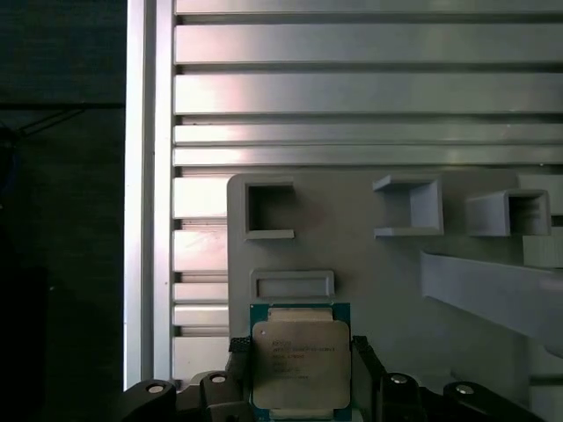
Question: Camera distance of the cpu seen at (301, 369)?
Answer: The camera is 15.0 centimeters from the cpu seen at (301, 369).

Question: depth from camera for the spot at pixel (114, 227)
Answer: About 110.1 centimeters from the camera.

Question: Say the depth of the spot at pixel (387, 149).
Answer: The depth is 26.5 centimeters.

Question: What's the as-the-crow-flies distance from the spot at pixel (467, 390) to the cpu seen at (301, 369)?
Answer: approx 6.7 centimeters

Question: Measure how far the spot at pixel (387, 149) and the spot at pixel (86, 138) are from each other.
Answer: The distance is about 112.6 centimeters.

Question: I'm wondering how far the spot at pixel (223, 265) is from the spot at pixel (114, 227).
Answer: About 96.7 centimeters apart.

Question: What's the z-distance of the spot at pixel (535, 310) from the camera?
Answer: Close to 13.4 centimeters.

Question: How far from the camera would you say the spot at pixel (467, 390) is?
Answer: Around 10.5 centimeters.

